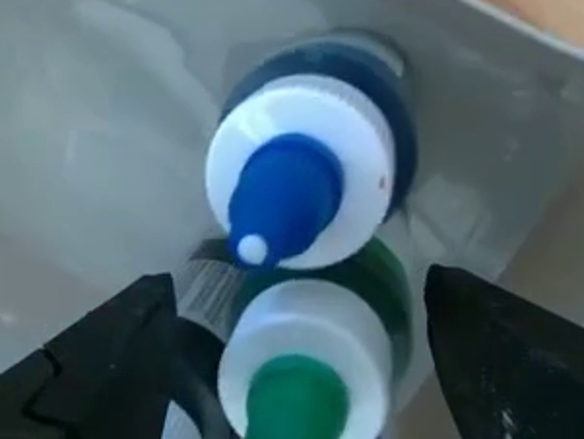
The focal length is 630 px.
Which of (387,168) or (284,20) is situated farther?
(284,20)

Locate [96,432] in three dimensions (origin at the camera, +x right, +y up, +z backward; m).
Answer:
(-0.021, -0.022, -0.066)

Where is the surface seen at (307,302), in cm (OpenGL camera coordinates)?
(0.2, -1.3, -9.9)

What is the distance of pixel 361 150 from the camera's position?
3.38 inches

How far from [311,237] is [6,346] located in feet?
0.424

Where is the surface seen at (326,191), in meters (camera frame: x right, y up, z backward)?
(0.004, 0.004, -0.082)

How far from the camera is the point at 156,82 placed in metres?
0.186

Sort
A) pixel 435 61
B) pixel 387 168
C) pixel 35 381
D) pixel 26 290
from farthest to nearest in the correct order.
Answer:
1. pixel 26 290
2. pixel 435 61
3. pixel 387 168
4. pixel 35 381

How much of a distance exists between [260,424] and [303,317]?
1.7 centimetres

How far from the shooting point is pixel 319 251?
0.297 ft

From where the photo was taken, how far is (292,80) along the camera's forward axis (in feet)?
0.293

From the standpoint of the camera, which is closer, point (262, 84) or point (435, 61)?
point (262, 84)

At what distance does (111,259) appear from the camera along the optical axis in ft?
0.673

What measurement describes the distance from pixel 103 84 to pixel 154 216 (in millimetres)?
44

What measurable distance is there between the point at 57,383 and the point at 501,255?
0.480 feet

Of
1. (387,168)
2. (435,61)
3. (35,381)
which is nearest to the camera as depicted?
(35,381)

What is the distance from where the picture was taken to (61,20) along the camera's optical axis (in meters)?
0.183

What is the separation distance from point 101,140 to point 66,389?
0.140 meters

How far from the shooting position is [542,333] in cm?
8.3

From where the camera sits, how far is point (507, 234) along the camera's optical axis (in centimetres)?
18.3

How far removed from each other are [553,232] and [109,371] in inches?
5.43

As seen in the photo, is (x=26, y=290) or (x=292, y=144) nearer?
(x=292, y=144)

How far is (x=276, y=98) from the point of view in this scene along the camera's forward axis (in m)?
0.086
